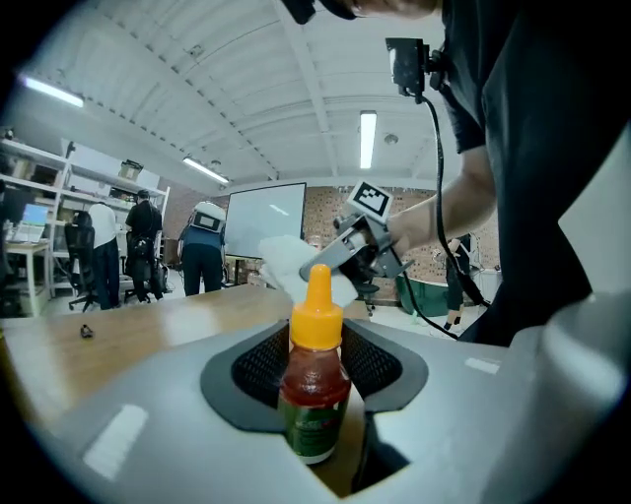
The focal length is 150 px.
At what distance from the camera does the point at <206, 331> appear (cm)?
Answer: 25.5 centimetres
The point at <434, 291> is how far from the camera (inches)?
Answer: 80.6 inches
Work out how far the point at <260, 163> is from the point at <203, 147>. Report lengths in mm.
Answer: 1319 millimetres
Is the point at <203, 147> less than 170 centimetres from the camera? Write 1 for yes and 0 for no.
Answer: 0
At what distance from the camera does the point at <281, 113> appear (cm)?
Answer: 176.0 centimetres
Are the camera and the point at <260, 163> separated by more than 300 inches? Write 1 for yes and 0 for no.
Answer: 0
